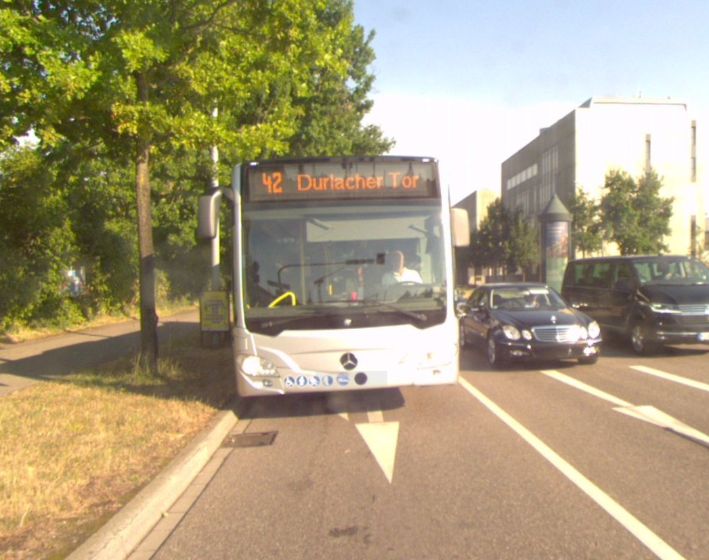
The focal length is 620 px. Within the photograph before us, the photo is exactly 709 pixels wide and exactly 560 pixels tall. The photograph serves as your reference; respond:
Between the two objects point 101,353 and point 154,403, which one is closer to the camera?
point 154,403

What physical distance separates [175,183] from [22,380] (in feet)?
22.6

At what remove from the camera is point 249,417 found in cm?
802

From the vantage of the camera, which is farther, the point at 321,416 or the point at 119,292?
the point at 119,292

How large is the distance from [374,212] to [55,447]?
3.85 metres

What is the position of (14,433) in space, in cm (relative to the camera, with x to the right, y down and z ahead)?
(-342, 158, 665)

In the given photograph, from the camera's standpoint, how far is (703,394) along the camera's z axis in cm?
757

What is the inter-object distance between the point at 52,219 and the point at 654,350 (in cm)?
1356

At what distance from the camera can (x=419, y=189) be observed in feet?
22.9

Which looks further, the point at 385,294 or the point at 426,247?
the point at 426,247

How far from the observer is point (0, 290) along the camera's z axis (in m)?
14.8

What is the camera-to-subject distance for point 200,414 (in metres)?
7.31

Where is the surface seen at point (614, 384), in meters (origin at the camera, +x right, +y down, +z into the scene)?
(3.81, 1.52, 8.57)

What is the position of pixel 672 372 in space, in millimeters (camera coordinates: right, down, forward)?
(5022, 1464, 9195)

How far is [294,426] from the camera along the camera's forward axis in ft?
24.1

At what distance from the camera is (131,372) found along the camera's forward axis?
431 inches

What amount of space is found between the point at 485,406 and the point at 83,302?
15302 millimetres

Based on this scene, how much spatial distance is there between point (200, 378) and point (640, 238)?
42.7 meters

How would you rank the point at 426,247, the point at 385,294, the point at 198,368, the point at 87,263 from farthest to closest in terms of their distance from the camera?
the point at 87,263 → the point at 198,368 → the point at 426,247 → the point at 385,294

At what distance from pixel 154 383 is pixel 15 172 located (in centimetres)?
747

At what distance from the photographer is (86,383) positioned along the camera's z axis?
951cm

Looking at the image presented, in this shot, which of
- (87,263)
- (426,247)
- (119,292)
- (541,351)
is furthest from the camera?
(119,292)

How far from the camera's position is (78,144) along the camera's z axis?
9.93 metres
